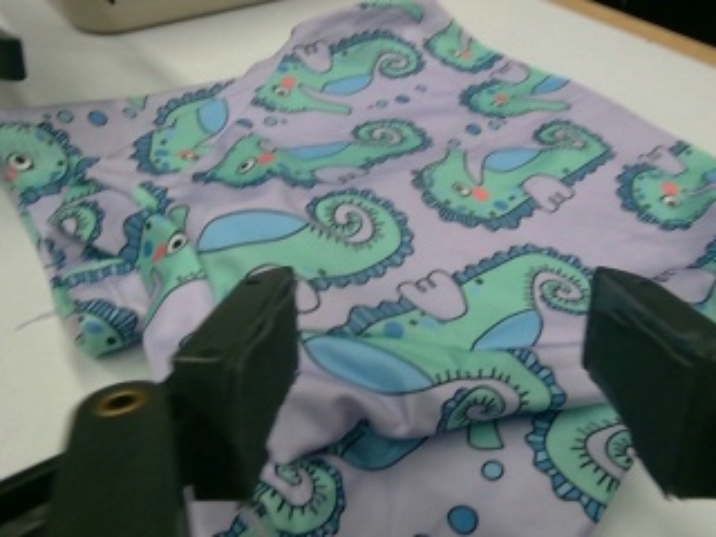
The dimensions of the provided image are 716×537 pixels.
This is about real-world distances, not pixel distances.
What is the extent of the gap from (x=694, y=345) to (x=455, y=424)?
8.8 centimetres

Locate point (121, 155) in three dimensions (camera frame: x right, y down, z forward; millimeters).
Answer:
(-109, -53, 237)

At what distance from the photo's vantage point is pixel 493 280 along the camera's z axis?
184mm

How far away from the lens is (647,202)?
0.220 meters

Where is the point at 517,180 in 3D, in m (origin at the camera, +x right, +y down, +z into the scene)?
(0.077, -0.042, 0.228)

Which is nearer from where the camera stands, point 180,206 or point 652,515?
point 652,515

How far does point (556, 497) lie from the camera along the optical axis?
0.454ft

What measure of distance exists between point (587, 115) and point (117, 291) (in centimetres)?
25.4

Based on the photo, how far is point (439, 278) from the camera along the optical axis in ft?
0.605

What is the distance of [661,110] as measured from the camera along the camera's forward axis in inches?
11.64

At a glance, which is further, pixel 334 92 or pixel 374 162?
pixel 334 92

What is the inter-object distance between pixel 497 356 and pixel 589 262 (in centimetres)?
7.3

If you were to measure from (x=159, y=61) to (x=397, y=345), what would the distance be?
0.273 m

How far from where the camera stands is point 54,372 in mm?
171

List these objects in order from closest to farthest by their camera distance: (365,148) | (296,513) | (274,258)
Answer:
(296,513)
(274,258)
(365,148)

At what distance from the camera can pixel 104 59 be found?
32.6cm

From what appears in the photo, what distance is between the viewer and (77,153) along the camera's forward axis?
248 mm

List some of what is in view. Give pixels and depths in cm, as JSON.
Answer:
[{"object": "fabric", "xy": [432, 191], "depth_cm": 21.8}]
